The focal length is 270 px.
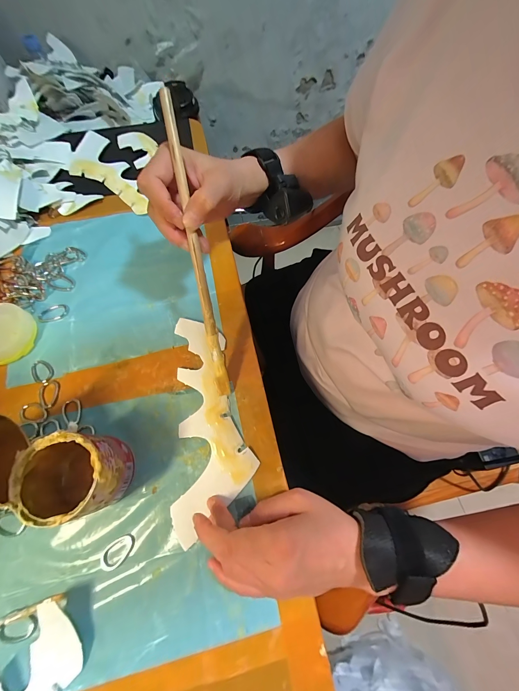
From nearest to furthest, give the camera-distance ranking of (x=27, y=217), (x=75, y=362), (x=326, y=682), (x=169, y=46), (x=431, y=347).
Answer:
1. (x=431, y=347)
2. (x=326, y=682)
3. (x=75, y=362)
4. (x=27, y=217)
5. (x=169, y=46)

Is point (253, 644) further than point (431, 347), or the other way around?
point (253, 644)

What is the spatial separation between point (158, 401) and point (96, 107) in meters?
0.668

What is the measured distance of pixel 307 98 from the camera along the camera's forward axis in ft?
2.830

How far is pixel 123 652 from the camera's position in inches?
8.68

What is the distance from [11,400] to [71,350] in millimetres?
77

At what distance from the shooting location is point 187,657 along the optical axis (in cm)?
22.1

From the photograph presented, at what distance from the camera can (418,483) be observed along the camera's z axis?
43.7 centimetres

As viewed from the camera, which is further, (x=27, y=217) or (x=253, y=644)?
(x=27, y=217)

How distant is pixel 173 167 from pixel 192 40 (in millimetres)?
819

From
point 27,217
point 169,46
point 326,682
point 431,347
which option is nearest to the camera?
point 431,347

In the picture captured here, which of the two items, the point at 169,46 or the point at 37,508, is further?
the point at 169,46

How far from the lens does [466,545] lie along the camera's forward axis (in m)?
0.227

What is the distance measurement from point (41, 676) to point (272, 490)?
0.218 metres

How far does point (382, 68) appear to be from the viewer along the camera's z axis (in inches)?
8.05

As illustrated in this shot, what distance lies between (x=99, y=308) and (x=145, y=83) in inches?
29.00

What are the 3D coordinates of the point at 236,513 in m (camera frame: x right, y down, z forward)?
(-0.022, 0.163, 0.264)

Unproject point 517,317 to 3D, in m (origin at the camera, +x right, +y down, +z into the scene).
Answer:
(0.152, -0.016, 0.161)

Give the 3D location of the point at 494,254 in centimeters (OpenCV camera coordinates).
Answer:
(14.3, -5.6, 16.7)

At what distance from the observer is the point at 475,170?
167mm

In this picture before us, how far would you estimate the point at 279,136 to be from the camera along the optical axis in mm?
1006

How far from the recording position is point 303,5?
600mm

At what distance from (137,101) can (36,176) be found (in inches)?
19.31
